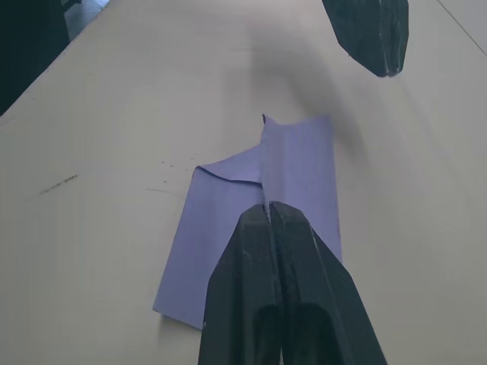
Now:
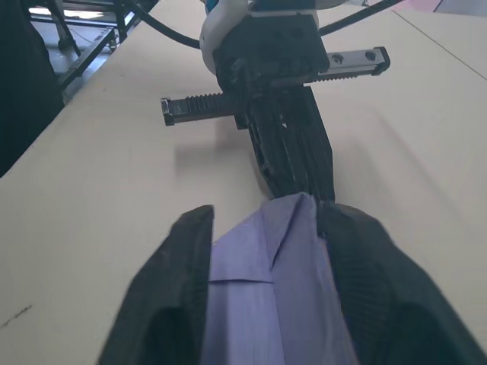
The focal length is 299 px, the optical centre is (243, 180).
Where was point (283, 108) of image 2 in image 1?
moved
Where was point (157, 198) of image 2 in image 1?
[162, 108]
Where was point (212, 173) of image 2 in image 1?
[214, 95]
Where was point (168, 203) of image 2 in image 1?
[172, 113]
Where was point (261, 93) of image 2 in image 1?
moved
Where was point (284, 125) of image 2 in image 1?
moved
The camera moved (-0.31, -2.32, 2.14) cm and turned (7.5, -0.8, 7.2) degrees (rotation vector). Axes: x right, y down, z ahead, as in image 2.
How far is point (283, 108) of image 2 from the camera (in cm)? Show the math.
Same point in image 1: it moved, so can't triangulate
Depth by eye ≈ 15.1 cm
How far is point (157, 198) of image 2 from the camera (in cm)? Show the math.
Same point in image 1: (162, 108)
Lens distortion: small
With the camera's turn undone = (162, 108) rotated by (-7.5, 0.8, -7.2) degrees = (162, 159)
Parallax in y = 159 - 198 = -39 px
Pixels from centre = 159 - 180 = -21 px
Depth = (focal length × move down - pixels from centre × move ahead) / parallax = (299 × (-2.32) - (-21) × 2.14) / (-39) = (-693.68 - (-44.94)) / (-39) = -648.74 / (-39) = 16.6 cm
